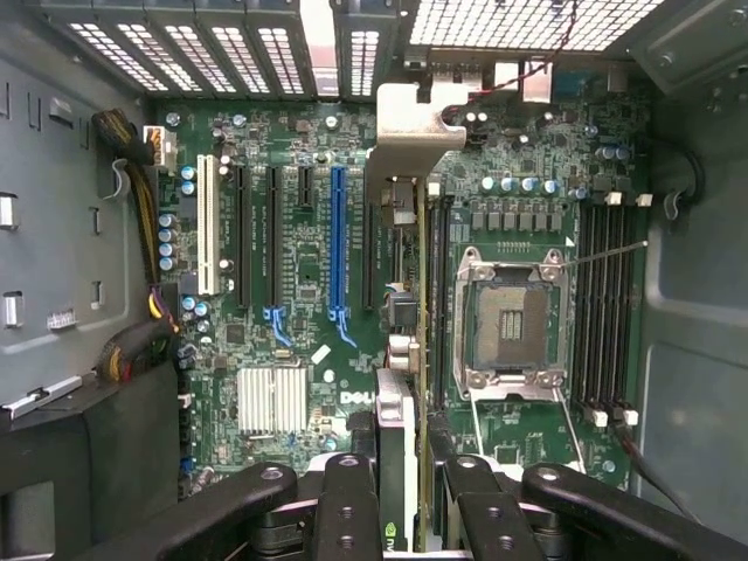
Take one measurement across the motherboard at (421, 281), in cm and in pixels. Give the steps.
Actual span ≈ 27.6 cm
Opposite edges: (162, 275), (576, 285)
Apparent span = √((576 - 162)² + (285 - 275)²) = 414 px
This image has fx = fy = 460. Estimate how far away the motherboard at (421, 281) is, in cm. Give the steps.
Distance from the camera = focal length · actual span / apparent span = 460 · 27.6 / 414 = 30.7 cm
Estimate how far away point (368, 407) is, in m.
0.311
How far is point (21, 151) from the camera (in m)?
0.187
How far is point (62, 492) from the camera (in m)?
0.183
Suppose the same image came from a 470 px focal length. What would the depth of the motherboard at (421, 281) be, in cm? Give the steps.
Distance from the camera = focal length · actual span / apparent span = 470 · 27.6 / 414 = 31.3 cm
